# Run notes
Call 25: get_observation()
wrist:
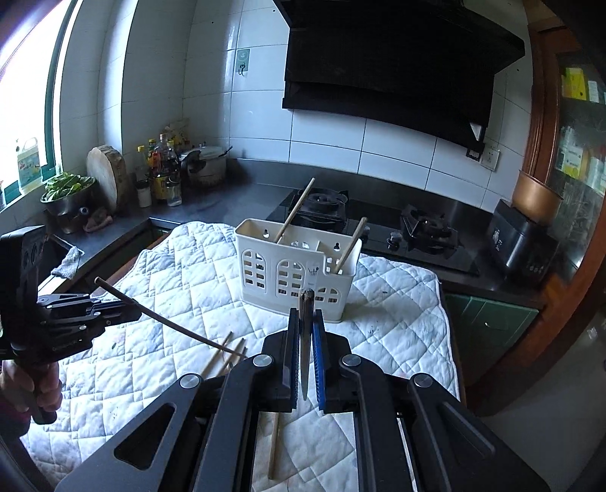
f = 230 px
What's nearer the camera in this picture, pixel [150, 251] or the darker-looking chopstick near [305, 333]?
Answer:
darker-looking chopstick near [305, 333]
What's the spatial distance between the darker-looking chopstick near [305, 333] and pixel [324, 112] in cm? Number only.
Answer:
103.0
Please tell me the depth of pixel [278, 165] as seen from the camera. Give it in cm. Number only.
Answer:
104.4
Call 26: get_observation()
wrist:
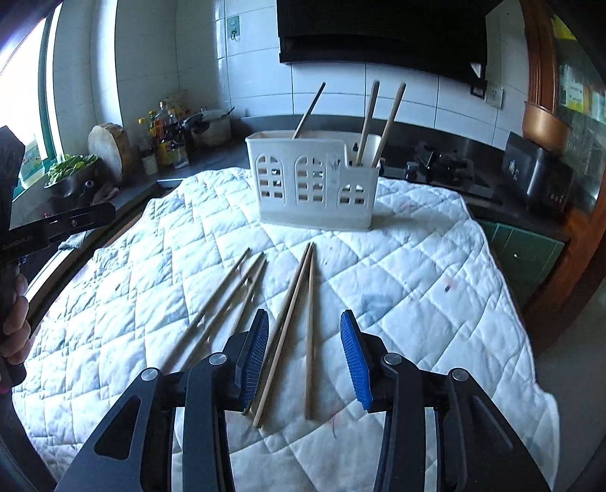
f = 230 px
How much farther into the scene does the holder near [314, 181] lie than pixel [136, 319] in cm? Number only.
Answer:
8.4
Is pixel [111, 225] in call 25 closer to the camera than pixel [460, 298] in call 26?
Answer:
no
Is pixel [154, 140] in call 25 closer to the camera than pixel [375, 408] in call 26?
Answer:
no
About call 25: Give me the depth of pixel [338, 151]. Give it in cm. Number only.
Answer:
96.9
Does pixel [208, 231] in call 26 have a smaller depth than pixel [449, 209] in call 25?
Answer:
yes
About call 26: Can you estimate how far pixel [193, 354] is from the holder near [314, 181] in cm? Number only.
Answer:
26.8
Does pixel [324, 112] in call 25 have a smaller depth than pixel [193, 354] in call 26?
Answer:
no
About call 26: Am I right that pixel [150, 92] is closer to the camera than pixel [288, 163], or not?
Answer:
no
